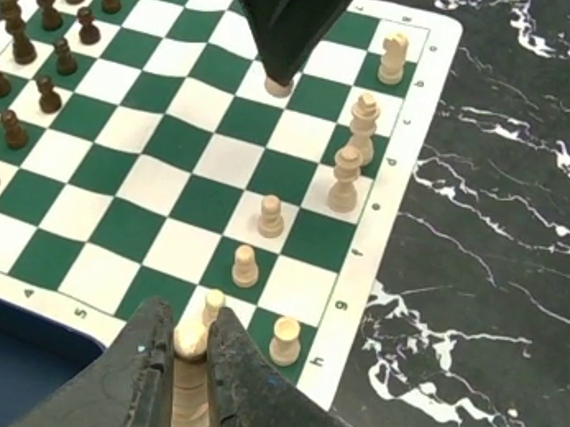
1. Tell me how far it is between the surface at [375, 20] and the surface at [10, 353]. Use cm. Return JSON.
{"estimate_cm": 35.4}
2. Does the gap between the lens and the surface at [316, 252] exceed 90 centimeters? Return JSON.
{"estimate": false}
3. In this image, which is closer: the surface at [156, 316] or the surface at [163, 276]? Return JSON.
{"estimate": "surface at [156, 316]"}
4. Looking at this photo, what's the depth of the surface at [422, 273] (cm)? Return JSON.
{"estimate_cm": 42.4}
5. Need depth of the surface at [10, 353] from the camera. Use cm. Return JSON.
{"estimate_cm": 38.0}
